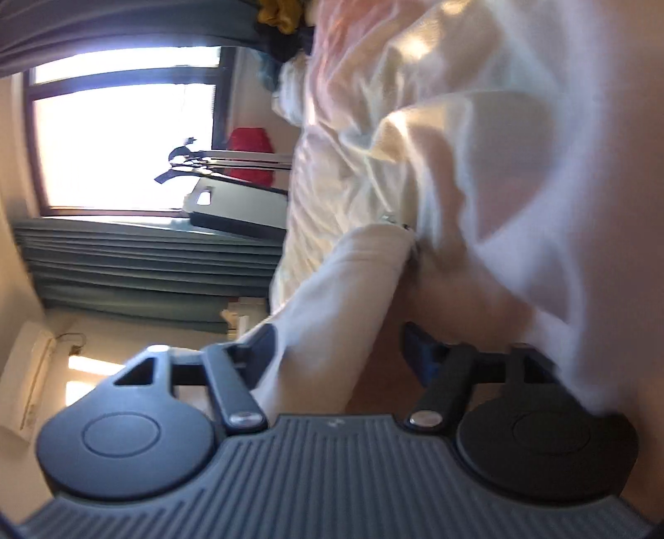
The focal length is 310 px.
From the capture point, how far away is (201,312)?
6.525 ft

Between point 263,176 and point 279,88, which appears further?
point 263,176

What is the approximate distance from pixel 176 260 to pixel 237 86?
1057 millimetres

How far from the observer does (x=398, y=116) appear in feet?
0.56

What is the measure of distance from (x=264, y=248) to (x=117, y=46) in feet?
4.49

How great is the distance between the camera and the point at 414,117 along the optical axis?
15.4 centimetres

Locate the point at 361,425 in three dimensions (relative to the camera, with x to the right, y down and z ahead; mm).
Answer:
(5, 33, 55)

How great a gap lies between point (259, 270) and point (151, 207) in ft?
2.64

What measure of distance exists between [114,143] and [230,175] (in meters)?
0.90

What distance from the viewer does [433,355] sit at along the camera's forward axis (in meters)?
0.09

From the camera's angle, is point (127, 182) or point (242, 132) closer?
point (242, 132)

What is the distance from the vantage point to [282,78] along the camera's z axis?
3.210 feet

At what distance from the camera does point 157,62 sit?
1.16 metres

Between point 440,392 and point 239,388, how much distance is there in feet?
0.16

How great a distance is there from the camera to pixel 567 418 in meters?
0.05

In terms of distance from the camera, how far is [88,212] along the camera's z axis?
1508mm

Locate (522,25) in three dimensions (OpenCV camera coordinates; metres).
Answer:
(0.079, -0.099, 0.086)

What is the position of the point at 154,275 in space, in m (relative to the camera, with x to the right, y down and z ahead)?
(-1.182, 0.113, 1.745)

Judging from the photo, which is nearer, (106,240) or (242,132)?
(242,132)

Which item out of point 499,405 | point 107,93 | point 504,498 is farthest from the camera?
point 107,93

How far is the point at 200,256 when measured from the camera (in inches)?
67.11

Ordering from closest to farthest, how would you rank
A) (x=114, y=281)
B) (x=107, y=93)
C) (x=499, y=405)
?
(x=499, y=405), (x=107, y=93), (x=114, y=281)

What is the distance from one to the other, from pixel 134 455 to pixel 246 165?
1.27m
